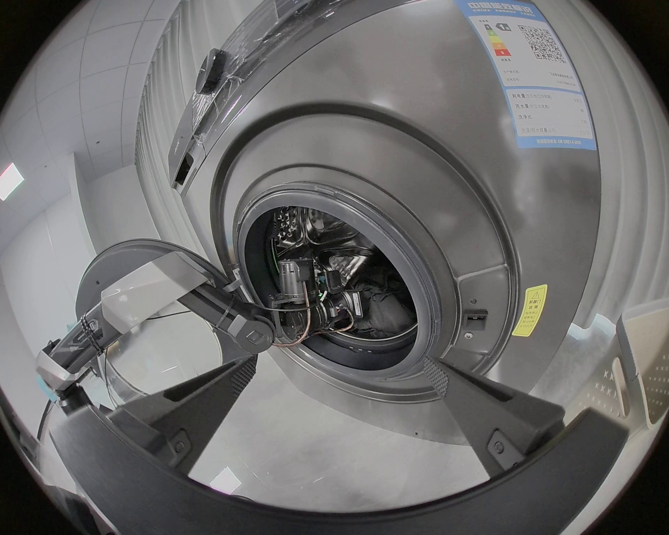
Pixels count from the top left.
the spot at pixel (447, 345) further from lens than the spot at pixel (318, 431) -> No
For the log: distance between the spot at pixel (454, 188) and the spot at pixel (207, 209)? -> 338 mm
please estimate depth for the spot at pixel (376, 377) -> 265 mm
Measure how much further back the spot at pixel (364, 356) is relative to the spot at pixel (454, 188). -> 210 mm
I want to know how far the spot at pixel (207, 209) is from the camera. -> 261 mm
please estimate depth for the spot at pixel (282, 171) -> 165 mm
